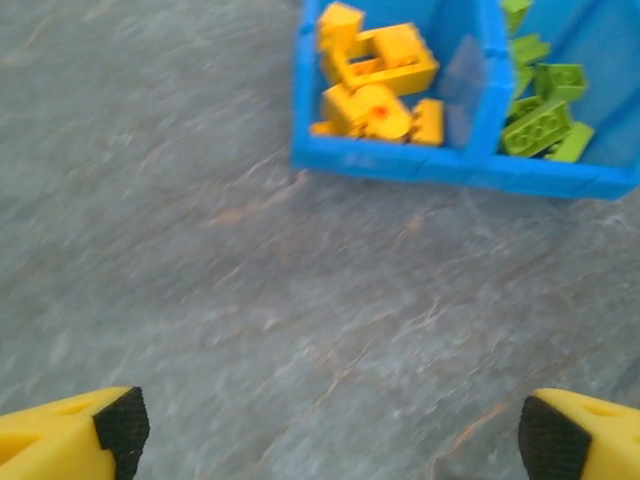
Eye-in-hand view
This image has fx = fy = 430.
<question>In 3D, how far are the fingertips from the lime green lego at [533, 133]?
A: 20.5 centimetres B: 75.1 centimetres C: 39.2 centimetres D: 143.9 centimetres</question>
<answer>C</answer>
